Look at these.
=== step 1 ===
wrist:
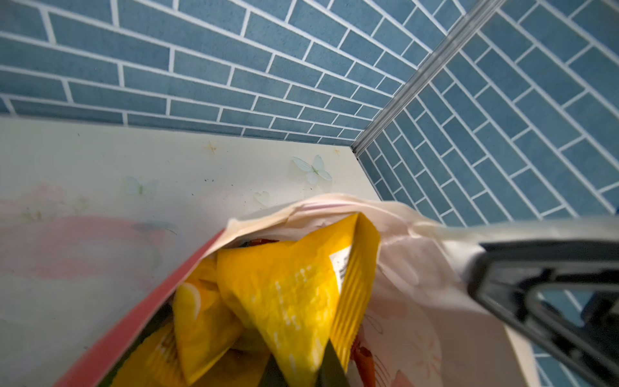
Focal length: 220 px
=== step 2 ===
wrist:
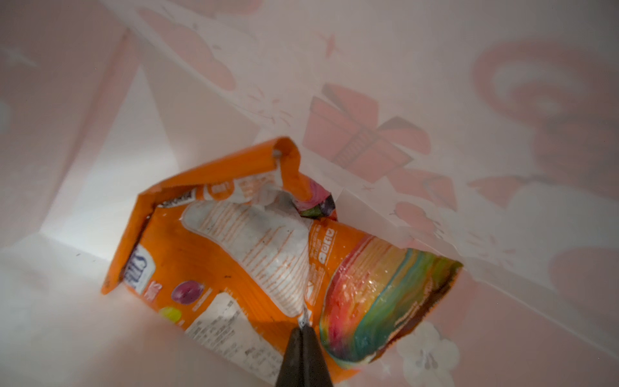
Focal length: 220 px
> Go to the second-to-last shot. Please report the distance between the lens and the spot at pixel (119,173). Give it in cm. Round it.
32
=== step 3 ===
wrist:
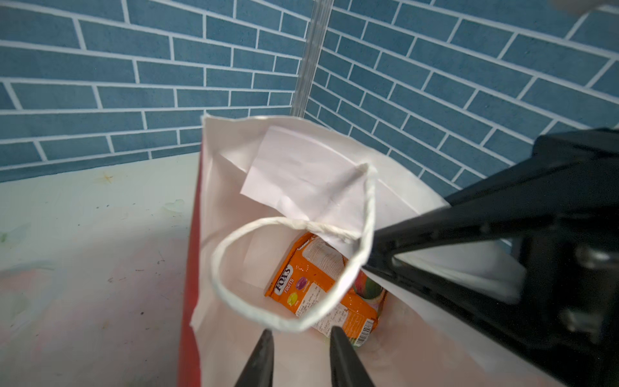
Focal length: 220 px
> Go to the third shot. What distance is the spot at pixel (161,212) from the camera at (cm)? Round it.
37
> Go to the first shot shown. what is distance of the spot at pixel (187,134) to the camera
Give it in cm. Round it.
41
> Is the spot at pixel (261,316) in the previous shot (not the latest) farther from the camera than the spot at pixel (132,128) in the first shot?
no
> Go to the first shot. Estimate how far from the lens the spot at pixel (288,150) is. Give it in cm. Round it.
53
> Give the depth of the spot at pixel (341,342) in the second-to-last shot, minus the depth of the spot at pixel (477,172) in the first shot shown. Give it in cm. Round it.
-44
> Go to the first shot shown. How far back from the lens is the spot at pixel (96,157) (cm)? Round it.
31
